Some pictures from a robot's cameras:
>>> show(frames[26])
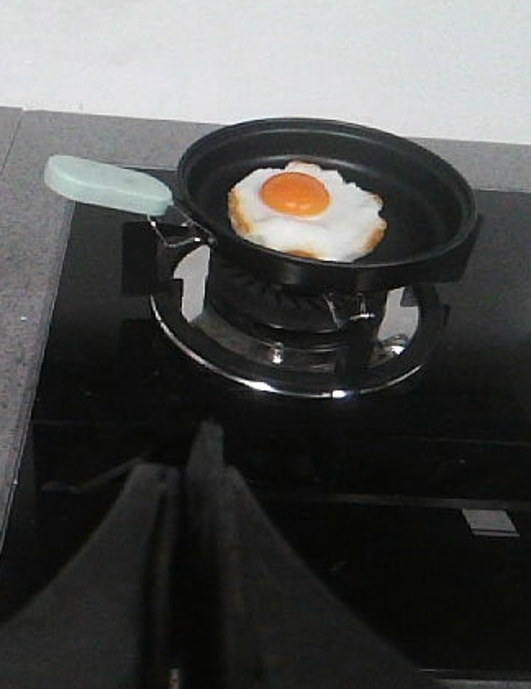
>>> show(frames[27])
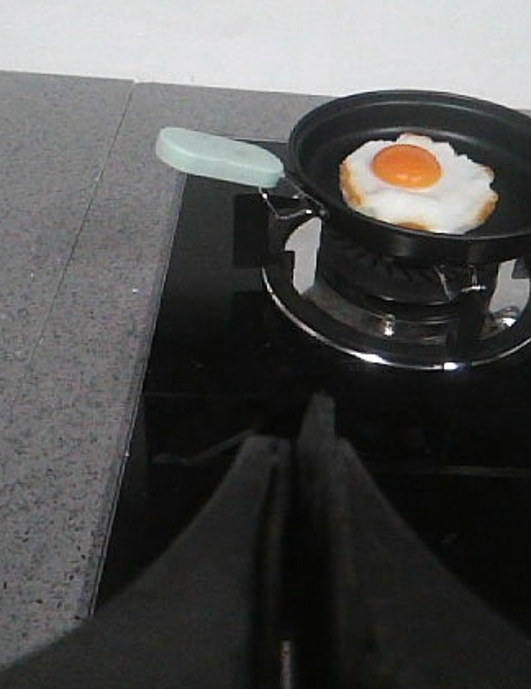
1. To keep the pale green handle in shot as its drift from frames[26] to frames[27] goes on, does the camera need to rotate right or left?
right
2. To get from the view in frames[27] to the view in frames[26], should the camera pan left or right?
right
